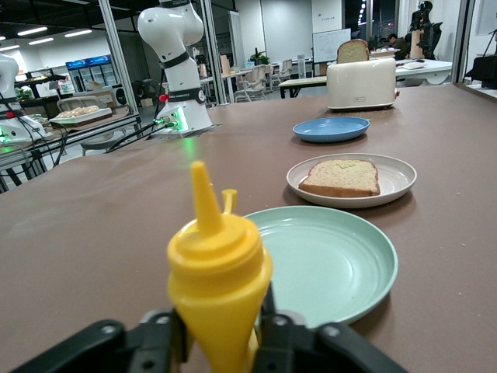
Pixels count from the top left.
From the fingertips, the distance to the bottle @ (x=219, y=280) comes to 6.7 centimetres.
